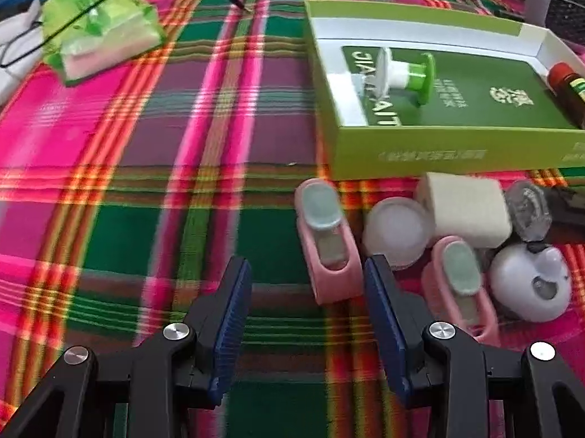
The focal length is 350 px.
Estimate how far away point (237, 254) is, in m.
0.143
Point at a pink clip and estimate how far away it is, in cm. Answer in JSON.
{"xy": [341, 284], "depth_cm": 11.9}
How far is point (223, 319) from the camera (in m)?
0.083
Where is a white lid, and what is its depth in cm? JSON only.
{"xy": [397, 224], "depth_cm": 13.4}
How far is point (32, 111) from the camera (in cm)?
20.4
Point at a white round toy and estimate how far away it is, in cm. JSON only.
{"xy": [531, 284], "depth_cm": 11.4}
